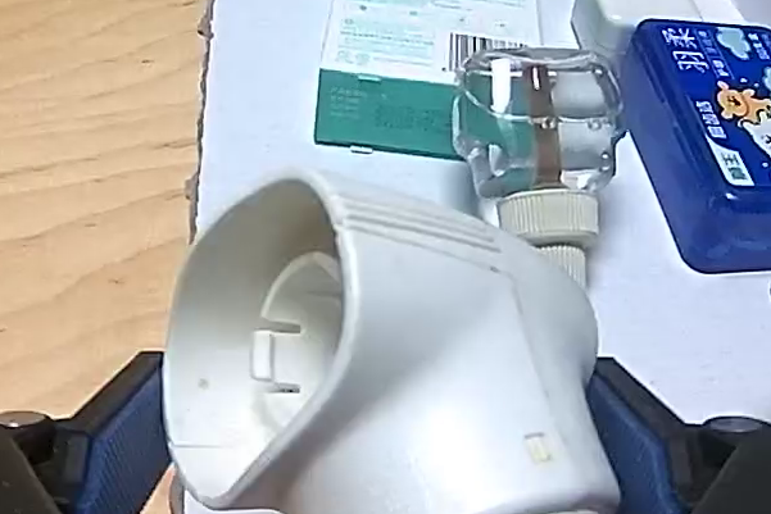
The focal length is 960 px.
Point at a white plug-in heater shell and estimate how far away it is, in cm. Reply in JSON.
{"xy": [384, 385], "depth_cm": 10.8}
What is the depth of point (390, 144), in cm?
30.0
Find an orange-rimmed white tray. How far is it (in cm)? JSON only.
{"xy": [725, 364], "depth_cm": 25.8}
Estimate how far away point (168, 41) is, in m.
0.34
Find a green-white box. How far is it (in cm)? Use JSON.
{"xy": [429, 32], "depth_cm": 30.2}
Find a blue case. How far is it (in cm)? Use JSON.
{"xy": [749, 141], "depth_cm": 28.0}
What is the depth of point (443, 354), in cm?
11.1
